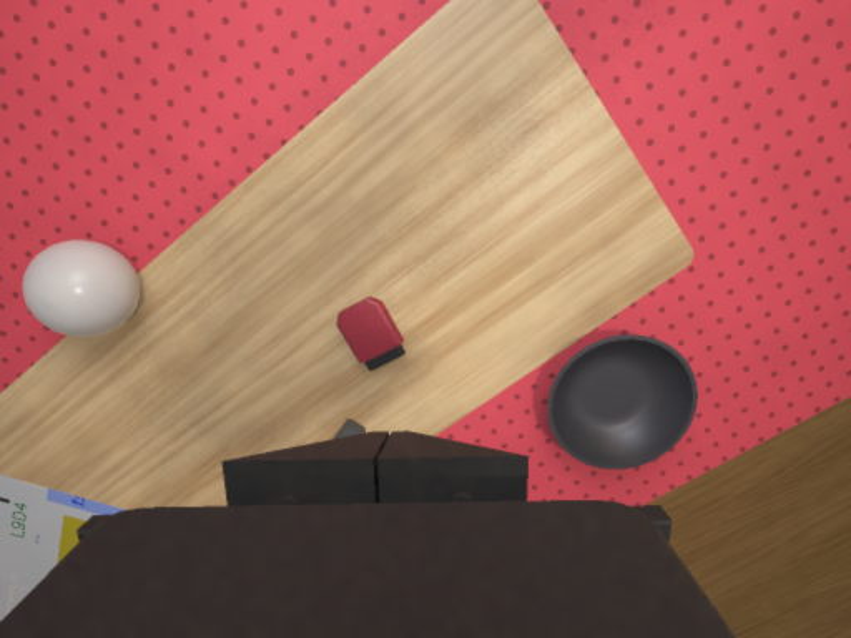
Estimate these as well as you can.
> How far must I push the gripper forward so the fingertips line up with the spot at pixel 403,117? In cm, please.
17 centimeters or so.
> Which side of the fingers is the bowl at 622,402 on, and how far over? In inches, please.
Maybe 6 inches right.
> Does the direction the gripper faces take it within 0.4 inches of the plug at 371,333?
No
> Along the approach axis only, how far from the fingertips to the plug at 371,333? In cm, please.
Estimated 17 centimeters.
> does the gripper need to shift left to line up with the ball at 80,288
Yes
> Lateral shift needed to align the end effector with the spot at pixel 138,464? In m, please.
0.20 meters left or so.
